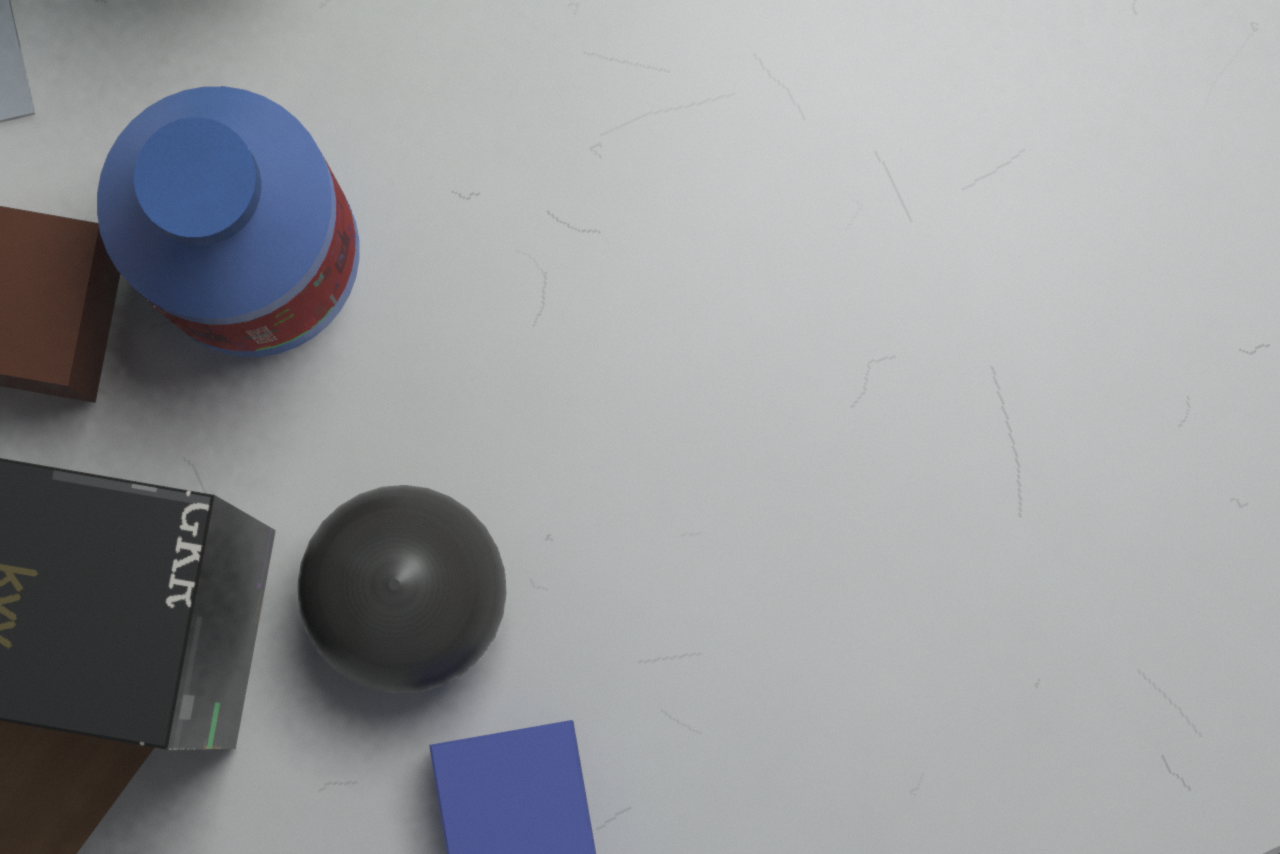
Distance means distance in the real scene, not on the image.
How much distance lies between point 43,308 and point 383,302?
0.325ft

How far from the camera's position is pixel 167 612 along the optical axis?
2.591 ft

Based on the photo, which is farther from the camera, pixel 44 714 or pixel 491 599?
pixel 491 599

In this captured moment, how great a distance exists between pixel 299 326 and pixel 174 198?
9.7 centimetres

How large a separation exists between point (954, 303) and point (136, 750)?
26.2 cm

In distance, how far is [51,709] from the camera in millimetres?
788

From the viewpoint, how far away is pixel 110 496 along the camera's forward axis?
792 mm

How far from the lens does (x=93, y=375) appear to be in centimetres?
92.0

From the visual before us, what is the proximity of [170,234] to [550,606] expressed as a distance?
172 mm

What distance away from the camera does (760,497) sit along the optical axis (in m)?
0.928

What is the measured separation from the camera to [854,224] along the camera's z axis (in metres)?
0.935

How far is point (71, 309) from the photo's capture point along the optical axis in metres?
0.888

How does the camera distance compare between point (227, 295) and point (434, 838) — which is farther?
point (434, 838)

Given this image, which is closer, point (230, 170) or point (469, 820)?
point (230, 170)

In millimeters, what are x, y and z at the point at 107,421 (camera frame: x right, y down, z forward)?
(-150, -2, 930)

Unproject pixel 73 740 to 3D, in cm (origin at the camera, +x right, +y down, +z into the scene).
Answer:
(-15.8, 8.8, 92.1)

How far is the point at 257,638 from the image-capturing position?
3.032 feet
